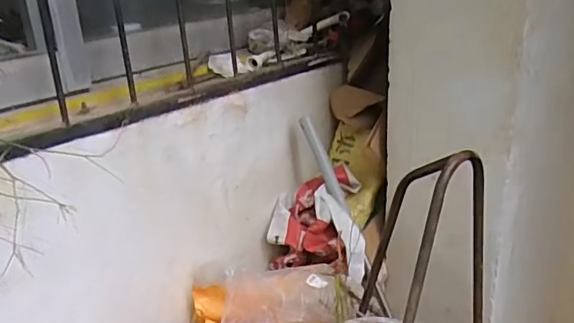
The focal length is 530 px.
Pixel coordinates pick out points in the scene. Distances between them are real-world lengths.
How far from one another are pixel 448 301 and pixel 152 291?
0.669m

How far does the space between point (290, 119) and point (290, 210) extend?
0.748ft

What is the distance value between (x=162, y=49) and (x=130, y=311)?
1.903 ft

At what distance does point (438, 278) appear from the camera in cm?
123.4

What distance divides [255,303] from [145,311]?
0.233m

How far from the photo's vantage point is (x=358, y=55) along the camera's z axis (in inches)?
53.77

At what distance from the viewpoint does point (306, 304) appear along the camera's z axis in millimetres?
1015

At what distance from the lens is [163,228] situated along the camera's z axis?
1.075 m

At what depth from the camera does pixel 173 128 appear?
1035 mm

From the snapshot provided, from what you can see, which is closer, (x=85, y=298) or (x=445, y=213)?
(x=85, y=298)

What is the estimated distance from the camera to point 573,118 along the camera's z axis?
4.990 feet

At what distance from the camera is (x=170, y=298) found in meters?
1.138

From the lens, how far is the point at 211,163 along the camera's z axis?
113.6 cm

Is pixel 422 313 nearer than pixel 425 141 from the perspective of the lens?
No

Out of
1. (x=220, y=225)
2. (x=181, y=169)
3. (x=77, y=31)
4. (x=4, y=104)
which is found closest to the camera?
(x=4, y=104)

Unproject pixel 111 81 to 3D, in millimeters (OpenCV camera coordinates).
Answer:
(-347, -157, 1048)

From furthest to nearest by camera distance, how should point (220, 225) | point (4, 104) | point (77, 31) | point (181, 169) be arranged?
point (220, 225) > point (181, 169) > point (77, 31) > point (4, 104)

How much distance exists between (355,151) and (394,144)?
0.241m

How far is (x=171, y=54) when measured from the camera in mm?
1230

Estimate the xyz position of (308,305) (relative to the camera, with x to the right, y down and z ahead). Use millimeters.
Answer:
(41, 276, 1015)

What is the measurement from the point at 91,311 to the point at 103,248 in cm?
12.9

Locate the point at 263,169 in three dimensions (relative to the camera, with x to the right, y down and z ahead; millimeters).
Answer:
(-57, 20, 1293)

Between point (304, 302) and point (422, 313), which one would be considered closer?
point (304, 302)
